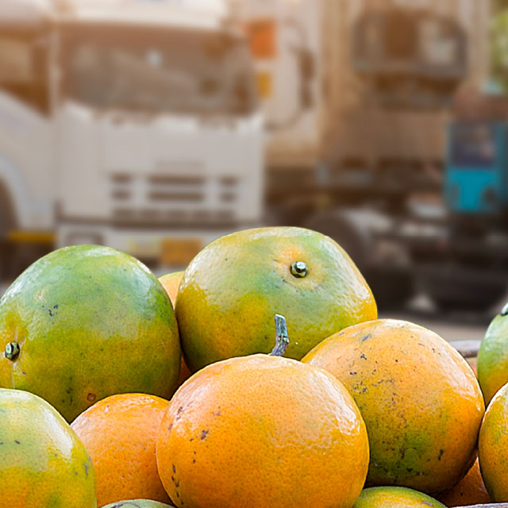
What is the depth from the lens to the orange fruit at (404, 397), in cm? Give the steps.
Edges: (364, 322), (452, 488)
True size across the view ≈ 26.5 cm
Size in pixels = √((452 - 364)² + (488 - 322)²) = 188 px
Focal length ≈ 1450 px
Distance = focal length × true size / size in pixels = 1450 × 26.5 / 188 = 204.4 cm
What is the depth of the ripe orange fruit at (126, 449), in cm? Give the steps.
Edges: (120, 394), (120, 501)
True size across the view ≈ 14.5 cm
Size in pixels = 501 - 394 = 107 px
Distance = focal length × true size / size in pixels = 1450 × 14.5 / 107 = 196.5 cm
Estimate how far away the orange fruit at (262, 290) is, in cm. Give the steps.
Edges: (174, 302), (376, 302)
True size across the view ≈ 31.6 cm
Size in pixels = 376 - 174 = 202 px
Distance = focal length × true size / size in pixels = 1450 × 31.6 / 202 = 226.8 cm
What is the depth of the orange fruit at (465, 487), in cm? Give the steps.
Edges: (439, 501), (478, 462)
True size across the view ≈ 8.2 cm
Size in pixels = √((478 - 439)² + (501 - 462)²) = 55 px
Distance = focal length × true size / size in pixels = 1450 × 8.2 / 55 = 216.2 cm
